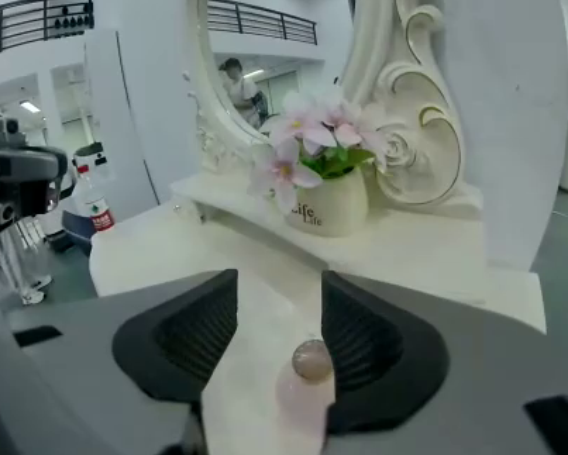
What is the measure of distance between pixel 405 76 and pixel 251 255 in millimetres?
385

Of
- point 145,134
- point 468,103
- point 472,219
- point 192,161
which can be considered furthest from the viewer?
point 145,134

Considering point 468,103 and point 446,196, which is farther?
point 446,196

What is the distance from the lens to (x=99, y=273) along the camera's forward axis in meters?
0.42

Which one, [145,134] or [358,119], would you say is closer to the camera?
[358,119]

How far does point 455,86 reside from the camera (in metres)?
0.17

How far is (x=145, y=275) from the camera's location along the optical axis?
1.348ft

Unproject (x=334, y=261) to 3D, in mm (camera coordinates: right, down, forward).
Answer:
(60, 41, 256)

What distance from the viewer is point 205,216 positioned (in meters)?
0.56

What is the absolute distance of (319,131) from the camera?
0.573 feet

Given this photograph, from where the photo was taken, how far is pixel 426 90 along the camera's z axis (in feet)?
0.61

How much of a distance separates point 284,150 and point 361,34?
200 mm

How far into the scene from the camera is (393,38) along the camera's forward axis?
170 millimetres

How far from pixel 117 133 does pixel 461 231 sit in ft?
6.26

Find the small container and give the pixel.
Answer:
[307, 378]

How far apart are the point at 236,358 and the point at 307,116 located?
0.29m

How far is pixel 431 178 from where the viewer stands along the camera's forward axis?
24.1cm

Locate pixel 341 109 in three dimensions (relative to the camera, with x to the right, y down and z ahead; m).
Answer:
(0.058, -0.114, 0.184)
